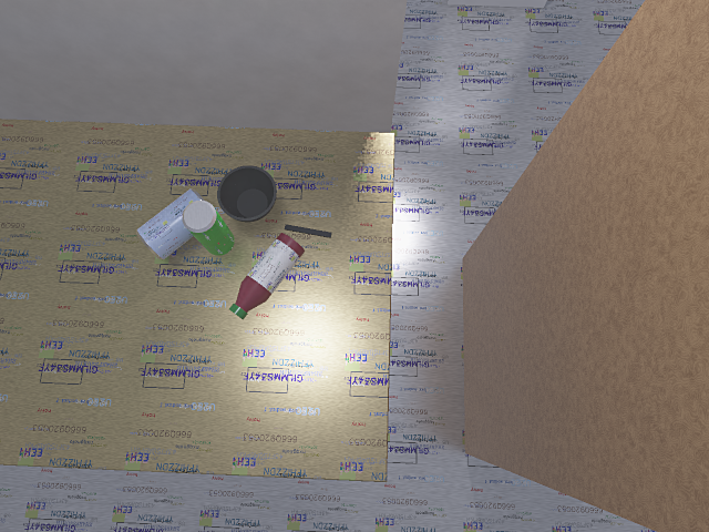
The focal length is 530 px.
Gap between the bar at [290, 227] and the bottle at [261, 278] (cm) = 2.0
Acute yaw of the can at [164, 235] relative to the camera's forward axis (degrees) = 49
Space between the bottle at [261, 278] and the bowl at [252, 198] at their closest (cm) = 3.9
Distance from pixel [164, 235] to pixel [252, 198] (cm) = 16.6
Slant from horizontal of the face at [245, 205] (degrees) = 0
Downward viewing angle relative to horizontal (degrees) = 75
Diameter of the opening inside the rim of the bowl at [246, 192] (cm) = 9.3
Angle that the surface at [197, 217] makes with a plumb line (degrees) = 90
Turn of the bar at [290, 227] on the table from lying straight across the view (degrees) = 11
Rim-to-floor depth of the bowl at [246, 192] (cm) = 4.8
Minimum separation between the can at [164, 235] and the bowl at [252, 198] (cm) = 1.6
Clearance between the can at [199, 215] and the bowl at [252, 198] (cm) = 1.2
